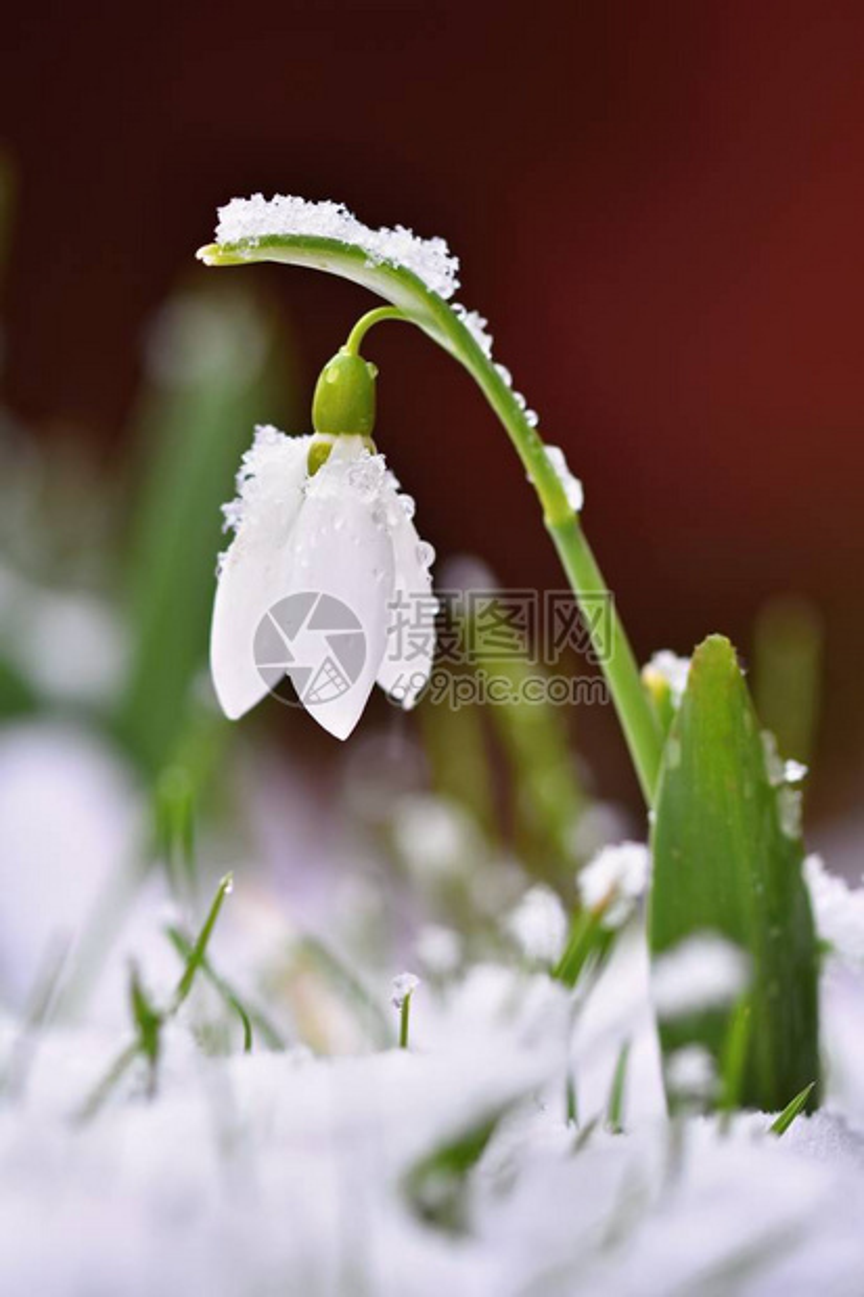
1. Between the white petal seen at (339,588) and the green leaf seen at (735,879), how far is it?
3.4cm
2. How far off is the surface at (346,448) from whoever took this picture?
15.3cm
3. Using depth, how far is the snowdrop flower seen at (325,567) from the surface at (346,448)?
0.8cm
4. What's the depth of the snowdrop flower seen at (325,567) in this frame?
15.0cm
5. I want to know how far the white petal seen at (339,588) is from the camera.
15.0cm
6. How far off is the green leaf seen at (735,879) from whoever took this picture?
15.9cm
